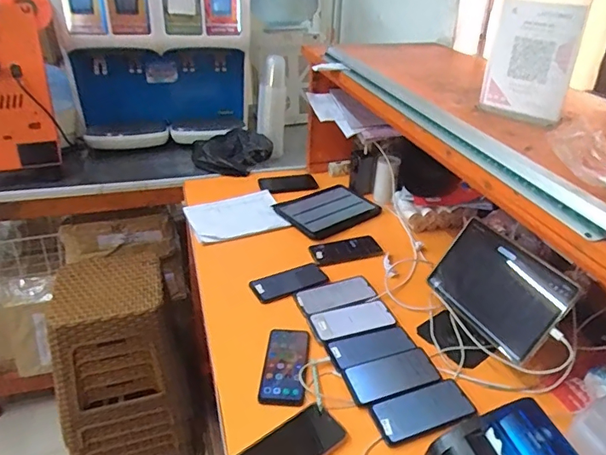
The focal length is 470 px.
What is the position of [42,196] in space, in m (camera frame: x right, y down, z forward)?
(-0.727, -0.087, 1.368)

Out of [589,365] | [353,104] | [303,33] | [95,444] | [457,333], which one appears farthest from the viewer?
[303,33]

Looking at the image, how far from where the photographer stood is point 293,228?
4.046 ft

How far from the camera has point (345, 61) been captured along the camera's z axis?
1154mm

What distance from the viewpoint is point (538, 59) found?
2.569 ft

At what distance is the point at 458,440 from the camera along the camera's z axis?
2.132ft

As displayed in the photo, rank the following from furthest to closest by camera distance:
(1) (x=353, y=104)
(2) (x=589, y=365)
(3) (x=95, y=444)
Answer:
(3) (x=95, y=444), (1) (x=353, y=104), (2) (x=589, y=365)

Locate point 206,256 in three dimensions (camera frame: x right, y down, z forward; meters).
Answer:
(-0.235, 0.070, 1.183)

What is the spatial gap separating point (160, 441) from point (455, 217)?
110.6cm

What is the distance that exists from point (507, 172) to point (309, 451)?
2.667 ft

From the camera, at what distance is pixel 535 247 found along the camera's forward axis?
1.018 meters

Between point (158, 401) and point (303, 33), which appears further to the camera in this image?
point (303, 33)

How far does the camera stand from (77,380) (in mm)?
1306

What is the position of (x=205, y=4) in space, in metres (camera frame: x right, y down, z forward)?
(-0.290, -0.667, 1.411)

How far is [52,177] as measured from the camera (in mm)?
1373

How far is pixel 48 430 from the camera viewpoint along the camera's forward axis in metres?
1.686

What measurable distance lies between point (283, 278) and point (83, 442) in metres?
0.836

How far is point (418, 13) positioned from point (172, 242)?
1103 millimetres

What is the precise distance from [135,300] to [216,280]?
31.2 centimetres

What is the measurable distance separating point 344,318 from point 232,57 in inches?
40.95

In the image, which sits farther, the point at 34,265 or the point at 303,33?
the point at 303,33

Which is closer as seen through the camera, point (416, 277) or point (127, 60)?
point (416, 277)

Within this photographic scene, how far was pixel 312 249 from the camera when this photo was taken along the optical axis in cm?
114.6
